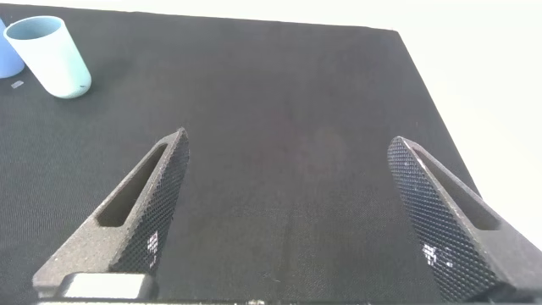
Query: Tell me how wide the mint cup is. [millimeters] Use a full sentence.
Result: The real width of the mint cup is roughly 74 mm.
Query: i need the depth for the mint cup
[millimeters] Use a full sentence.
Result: The camera is separated from the mint cup by 378 mm.
